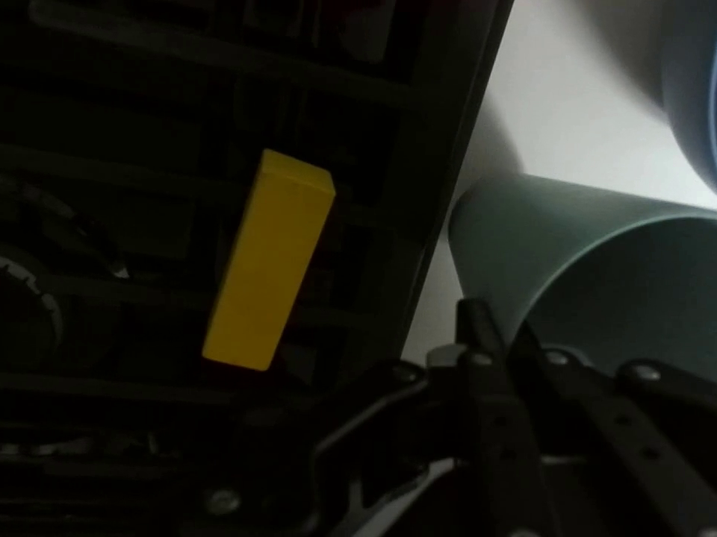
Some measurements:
Tell me the distance from the viewpoint to point (603, 351). Measure in cm. Roughly is fine. around 21 cm
Which is farther out, the yellow block at (270, 262) or the pale worktop at (562, 92)? the pale worktop
If you stretched a string from the pale worktop at (562, 92) straight to point (307, 195), how long would it be in cm? Roughly is fine. around 14 cm
Which is further off, point (414, 341) or the cup at (625, 279)? point (414, 341)
If you measured from the camera, would point (267, 263) or point (496, 462) be closer? point (496, 462)
What depth does the camera see point (519, 257) at in cm? Roughly is fine. around 16 cm
What depth would a depth sensor at the camera report for point (307, 195) in cm? Roughly is fine. around 19 cm
Estimate the camera's range to point (444, 358). Measure in cm. Roughly is fine. around 14 cm
